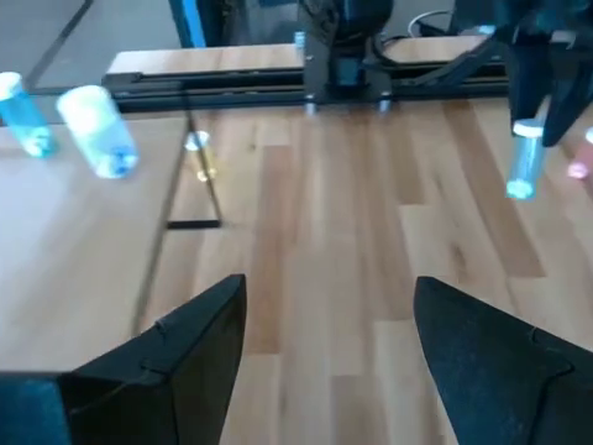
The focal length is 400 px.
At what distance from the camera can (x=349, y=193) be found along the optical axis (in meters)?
0.483

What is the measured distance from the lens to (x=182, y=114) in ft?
1.992

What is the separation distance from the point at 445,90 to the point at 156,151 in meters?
0.440

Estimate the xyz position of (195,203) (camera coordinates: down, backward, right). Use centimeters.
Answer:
(-2.3, -48.8, -12.2)

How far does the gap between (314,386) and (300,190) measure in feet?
0.763

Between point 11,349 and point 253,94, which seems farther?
point 253,94

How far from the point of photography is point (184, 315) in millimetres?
78

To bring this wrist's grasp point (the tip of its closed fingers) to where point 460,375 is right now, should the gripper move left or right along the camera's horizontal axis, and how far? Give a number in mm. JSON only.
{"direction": "right", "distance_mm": 23}

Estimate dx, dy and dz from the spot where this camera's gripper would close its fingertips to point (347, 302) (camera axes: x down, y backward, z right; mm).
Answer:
(58, -283, 39)

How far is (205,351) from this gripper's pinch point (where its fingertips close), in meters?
0.047

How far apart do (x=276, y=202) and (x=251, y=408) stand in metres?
0.233

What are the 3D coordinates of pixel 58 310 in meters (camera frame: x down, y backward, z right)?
(0.052, -0.237, -0.141)

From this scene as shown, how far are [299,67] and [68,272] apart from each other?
49.2 cm

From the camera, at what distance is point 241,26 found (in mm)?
2380

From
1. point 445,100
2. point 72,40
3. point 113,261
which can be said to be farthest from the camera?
point 72,40

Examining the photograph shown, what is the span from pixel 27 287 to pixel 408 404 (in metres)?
0.294

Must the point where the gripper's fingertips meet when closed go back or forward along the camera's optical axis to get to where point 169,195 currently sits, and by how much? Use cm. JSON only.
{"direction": "forward", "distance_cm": 18.8}

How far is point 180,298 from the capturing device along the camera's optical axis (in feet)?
1.335

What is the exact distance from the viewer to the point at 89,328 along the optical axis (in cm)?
22.9

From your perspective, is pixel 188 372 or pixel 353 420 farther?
pixel 353 420

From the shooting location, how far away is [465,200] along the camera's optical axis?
1.522 feet

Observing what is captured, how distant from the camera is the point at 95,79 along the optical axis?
226.8cm

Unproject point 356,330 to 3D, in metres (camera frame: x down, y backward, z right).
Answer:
(0.101, -0.374, 0.056)

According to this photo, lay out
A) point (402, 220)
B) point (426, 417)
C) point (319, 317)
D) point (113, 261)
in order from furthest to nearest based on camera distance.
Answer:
point (402, 220), point (319, 317), point (426, 417), point (113, 261)

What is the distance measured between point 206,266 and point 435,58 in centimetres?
48.4

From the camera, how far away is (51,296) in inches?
9.59
